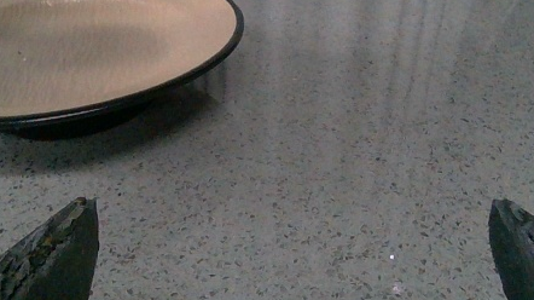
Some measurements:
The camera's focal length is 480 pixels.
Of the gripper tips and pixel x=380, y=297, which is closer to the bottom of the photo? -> Pixel x=380, y=297.
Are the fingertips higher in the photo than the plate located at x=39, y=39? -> No.
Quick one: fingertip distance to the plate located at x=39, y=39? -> Approximately 29.9 centimeters.
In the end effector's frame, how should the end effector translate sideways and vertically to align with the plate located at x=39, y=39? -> Left 15.7 centimeters / down 6.2 centimeters.
